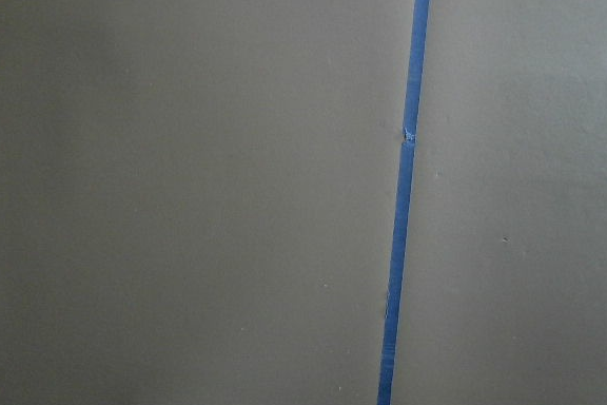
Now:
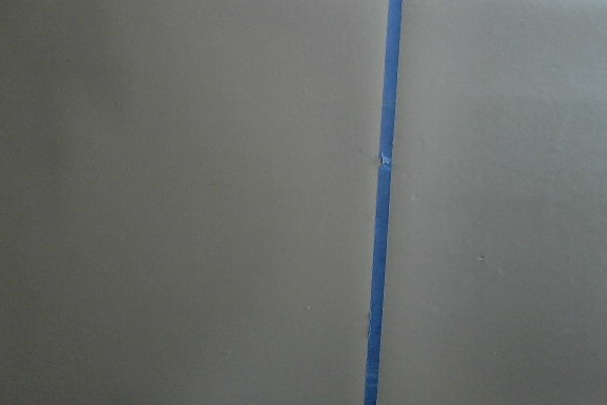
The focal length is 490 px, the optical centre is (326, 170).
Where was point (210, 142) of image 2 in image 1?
[228, 113]
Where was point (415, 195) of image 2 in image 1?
[439, 173]
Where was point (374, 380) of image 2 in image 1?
[390, 361]
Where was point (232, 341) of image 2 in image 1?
[246, 318]
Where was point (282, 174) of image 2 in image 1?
[302, 148]
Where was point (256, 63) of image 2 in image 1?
[278, 32]
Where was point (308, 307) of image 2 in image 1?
[325, 285]
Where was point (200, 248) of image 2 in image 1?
[216, 222]
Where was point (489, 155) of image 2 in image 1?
[516, 134]
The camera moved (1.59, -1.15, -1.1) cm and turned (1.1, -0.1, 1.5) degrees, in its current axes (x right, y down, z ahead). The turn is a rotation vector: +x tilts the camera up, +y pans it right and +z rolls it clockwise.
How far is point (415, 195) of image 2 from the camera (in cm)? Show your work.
Same point in image 1: (439, 173)
Lens distortion: small
Corrected for the turn = (439, 173) rotated by (-1.1, 0.1, -1.5) degrees = (440, 179)
Disparity in x = 440 - 415 = 25 px
Pixels from centre = 440 - 326 = 114 px
Depth = (focal length · move right - pixels from centre · move ahead) / disparity = (490 · 1.59 - 114 · (-1.1)) / 25 = (779.1 - (-125.4)) / 25 = 904.5 / 25 = 36.2 cm
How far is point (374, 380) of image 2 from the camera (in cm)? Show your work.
Same point in image 1: (390, 361)
Lens distortion: small
Corrected for the turn = (390, 361) rotated by (-1.1, 0.1, -1.5) degrees = (397, 370)
Disparity in x = 397 - 374 = 23 px
Pixels from centre = 397 - 326 = 71 px
Depth = (focal length · move right - pixels from centre · move ahead) / disparity = (490 · 1.59 - 71 · (-1.1)) / 23 = (779.1 - (-78.1)) / 23 = 857.2 / 23 = 37.3 cm
